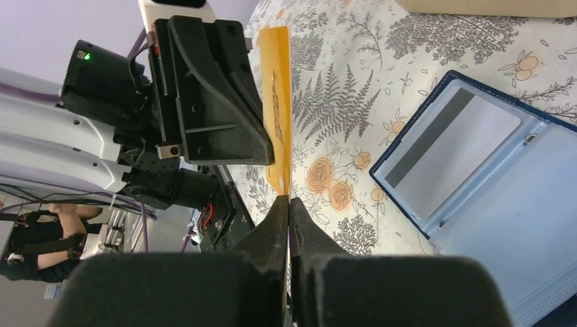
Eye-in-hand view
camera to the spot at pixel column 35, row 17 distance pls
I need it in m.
around 0.540m
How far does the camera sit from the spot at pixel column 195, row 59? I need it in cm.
around 18.8cm
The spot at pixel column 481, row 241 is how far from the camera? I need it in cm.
around 16.9cm
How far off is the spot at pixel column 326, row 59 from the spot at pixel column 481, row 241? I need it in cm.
around 27.3cm
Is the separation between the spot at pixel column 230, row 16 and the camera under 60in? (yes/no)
yes
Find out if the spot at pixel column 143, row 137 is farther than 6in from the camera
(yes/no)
yes
